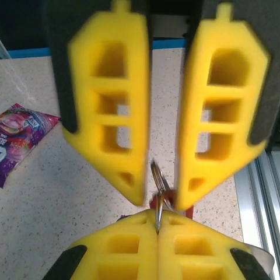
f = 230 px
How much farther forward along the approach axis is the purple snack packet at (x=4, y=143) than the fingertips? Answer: 0.287 m along the approach axis.
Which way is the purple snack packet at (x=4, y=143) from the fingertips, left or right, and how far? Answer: Close to 0.278 m to the left.
